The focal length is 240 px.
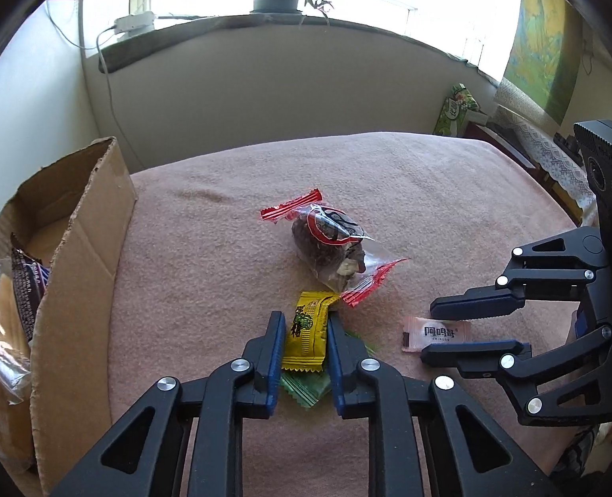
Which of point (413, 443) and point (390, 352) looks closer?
point (413, 443)

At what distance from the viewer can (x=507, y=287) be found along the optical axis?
103mm

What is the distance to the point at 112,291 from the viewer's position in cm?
12.1

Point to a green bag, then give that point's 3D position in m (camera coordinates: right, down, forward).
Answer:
[456, 111], at (0.580, -0.535, 0.702)

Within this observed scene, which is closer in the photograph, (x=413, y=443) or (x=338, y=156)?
(x=413, y=443)

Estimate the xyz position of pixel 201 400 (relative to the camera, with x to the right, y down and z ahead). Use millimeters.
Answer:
(-33, 48, 61)

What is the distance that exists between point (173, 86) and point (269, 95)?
25.4 centimetres

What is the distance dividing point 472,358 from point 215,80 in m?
0.670

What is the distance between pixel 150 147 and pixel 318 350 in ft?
2.175

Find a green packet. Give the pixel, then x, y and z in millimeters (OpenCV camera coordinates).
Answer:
(305, 387), at (0, 62, 97)

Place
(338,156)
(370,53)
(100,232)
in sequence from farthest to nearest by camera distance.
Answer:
(370,53) → (338,156) → (100,232)

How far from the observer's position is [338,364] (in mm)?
79

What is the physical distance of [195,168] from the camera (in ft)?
0.693

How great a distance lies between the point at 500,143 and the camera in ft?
2.032

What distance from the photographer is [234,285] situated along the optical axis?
0.448 feet

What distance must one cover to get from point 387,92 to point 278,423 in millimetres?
865

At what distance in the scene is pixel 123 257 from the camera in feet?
0.461

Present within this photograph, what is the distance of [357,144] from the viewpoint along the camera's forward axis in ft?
0.858

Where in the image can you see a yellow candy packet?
(306, 333)

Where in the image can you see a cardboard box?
(84,230)

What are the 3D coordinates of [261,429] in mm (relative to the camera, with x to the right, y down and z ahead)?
(-20, 82, 87)

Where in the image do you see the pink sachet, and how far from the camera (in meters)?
(436, 333), 0.121 meters
